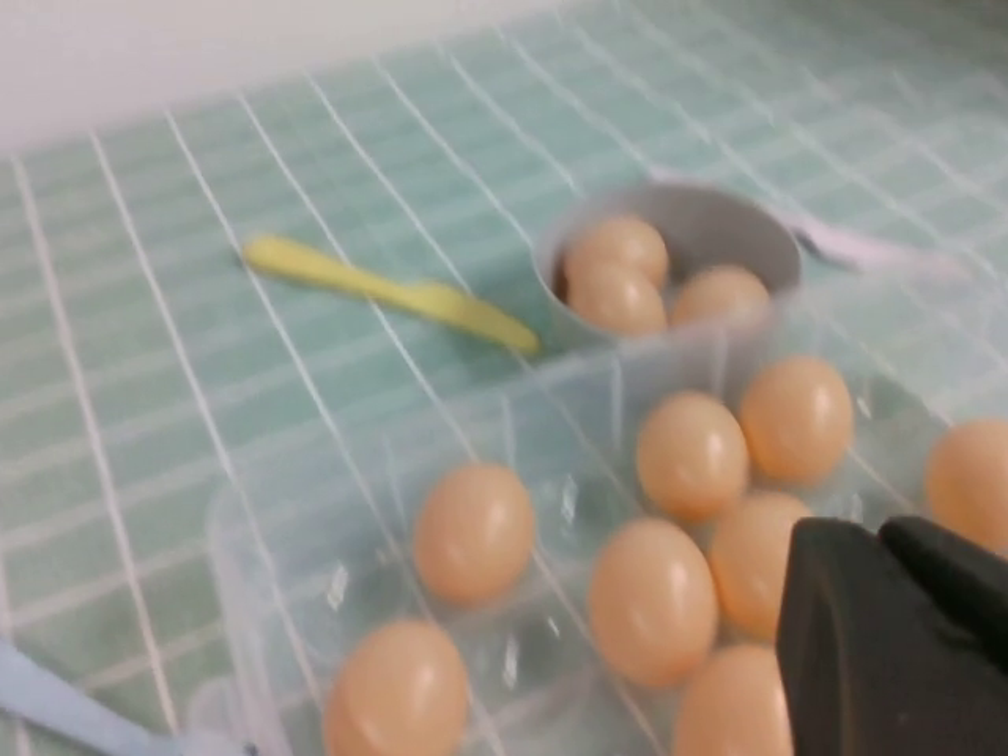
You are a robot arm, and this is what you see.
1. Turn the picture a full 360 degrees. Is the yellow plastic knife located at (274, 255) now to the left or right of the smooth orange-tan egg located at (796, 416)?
left
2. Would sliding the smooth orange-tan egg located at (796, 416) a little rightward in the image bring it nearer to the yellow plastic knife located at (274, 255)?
no
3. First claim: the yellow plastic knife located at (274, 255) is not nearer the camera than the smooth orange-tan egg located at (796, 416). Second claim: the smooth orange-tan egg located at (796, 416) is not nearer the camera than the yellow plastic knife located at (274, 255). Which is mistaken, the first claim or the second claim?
the second claim
